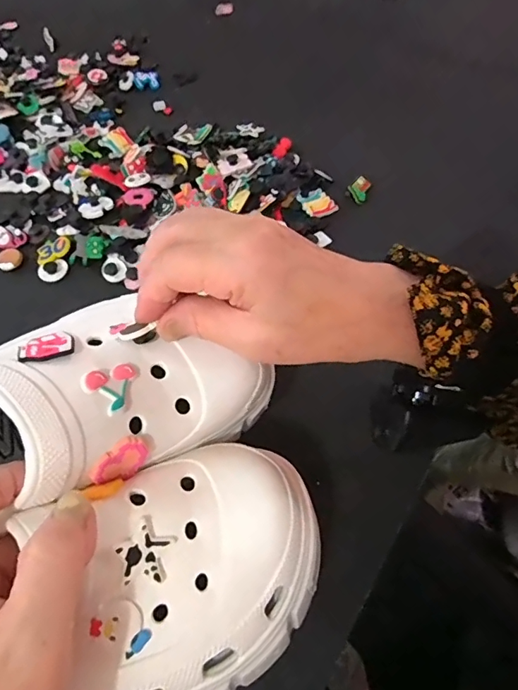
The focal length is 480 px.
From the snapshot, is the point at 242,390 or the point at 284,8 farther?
the point at 284,8

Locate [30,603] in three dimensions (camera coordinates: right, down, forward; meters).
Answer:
(-0.077, 0.087, 0.160)

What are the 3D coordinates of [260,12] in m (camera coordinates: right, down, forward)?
(0.003, -0.523, 0.748)

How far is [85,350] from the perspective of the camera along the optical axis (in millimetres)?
242

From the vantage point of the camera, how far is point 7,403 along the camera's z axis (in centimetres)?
20.5

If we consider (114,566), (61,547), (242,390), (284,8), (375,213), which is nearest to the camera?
(61,547)

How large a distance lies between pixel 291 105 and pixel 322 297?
0.699 meters

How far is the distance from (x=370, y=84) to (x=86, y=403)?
68.7 cm

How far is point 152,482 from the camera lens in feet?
0.745

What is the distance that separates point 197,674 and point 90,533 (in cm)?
8.3

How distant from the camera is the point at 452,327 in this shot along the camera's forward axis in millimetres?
226

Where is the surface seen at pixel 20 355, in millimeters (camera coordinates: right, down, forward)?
(-116, 5, 231)

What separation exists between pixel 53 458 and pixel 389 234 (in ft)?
1.206

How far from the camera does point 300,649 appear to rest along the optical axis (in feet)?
1.249

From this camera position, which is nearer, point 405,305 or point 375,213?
point 405,305

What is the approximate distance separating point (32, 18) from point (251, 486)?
3.057 feet

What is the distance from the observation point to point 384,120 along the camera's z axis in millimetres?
725

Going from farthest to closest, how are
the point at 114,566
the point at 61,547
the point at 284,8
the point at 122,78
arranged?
the point at 284,8
the point at 122,78
the point at 114,566
the point at 61,547

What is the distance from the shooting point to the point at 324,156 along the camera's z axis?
2.676ft

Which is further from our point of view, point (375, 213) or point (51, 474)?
point (375, 213)

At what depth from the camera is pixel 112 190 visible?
0.431 m

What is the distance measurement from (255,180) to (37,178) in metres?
0.208

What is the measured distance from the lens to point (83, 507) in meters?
0.192
